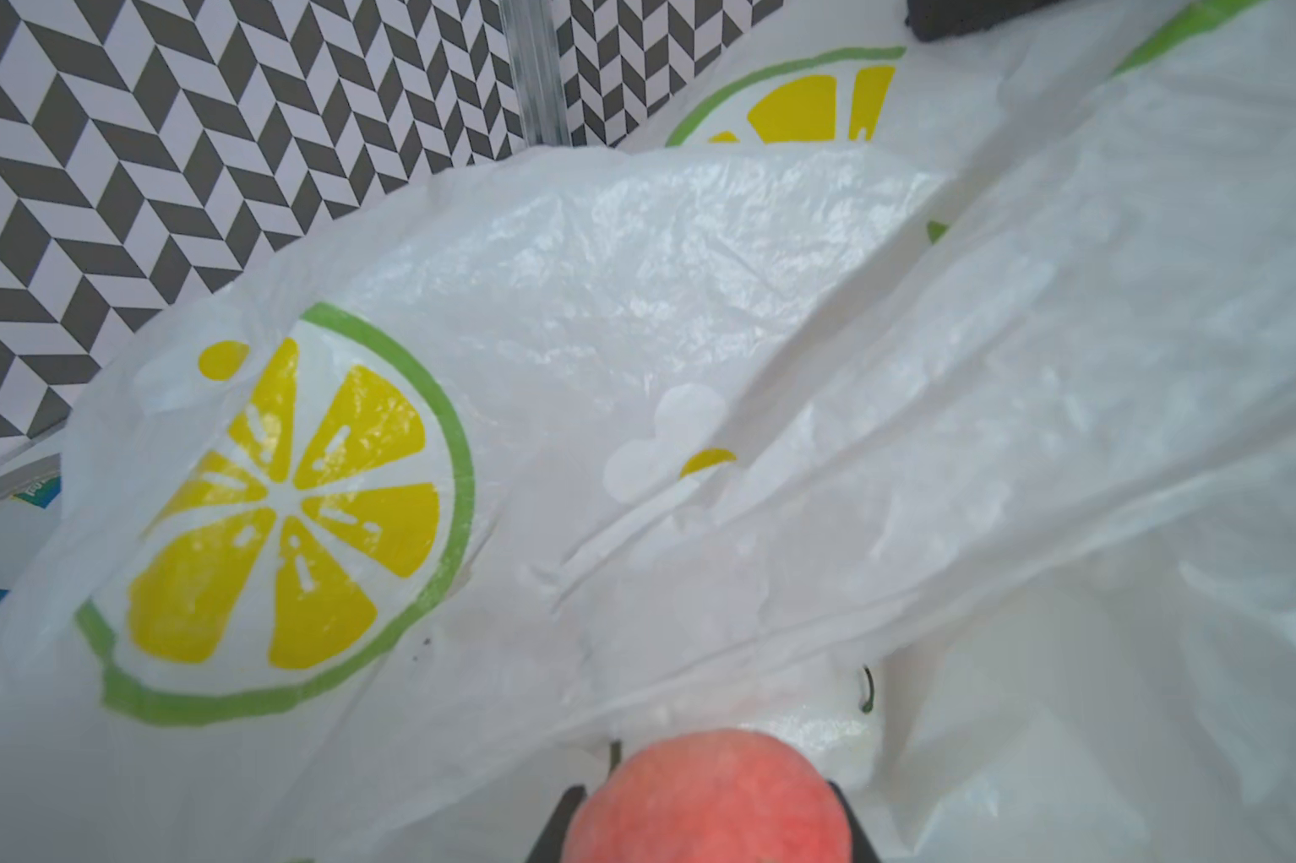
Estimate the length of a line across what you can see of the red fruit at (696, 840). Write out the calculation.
Actual size ≈ 3.5 cm
Edge pixels: (565, 840), (850, 840)
Size in pixels = 850 - 565 = 285 px
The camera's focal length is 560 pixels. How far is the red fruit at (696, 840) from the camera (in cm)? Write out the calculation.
Depth = focal length * actual size / size in pixels = 560 * 3.5 / 285 = 6.9 cm
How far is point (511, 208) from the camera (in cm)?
11.4
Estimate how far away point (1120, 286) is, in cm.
7.4
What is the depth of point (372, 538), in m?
0.12
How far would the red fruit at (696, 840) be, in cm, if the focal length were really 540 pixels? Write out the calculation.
Depth = focal length * actual size / size in pixels = 540 * 3.5 / 285 = 6.6 cm
